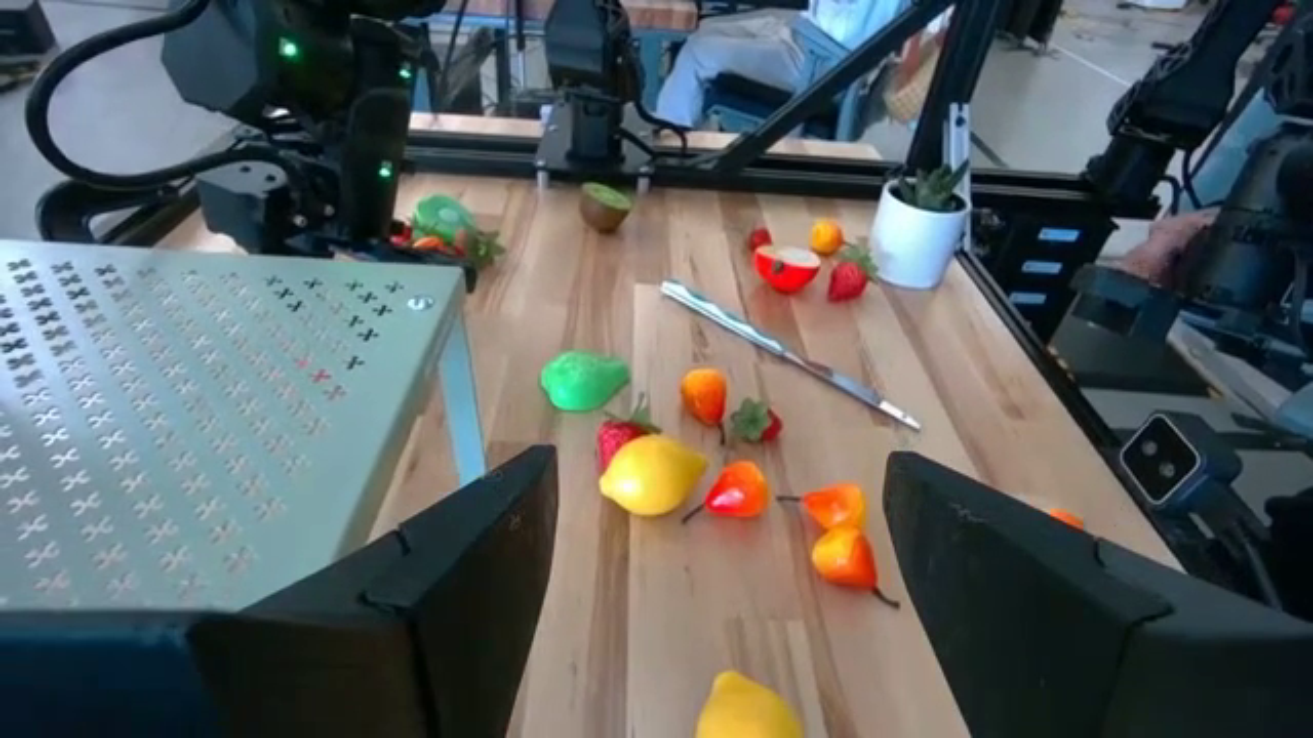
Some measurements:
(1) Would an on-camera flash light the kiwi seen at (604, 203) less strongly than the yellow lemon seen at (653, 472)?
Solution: yes
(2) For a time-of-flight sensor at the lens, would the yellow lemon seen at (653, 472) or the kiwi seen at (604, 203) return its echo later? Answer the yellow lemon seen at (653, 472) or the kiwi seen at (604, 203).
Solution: the kiwi
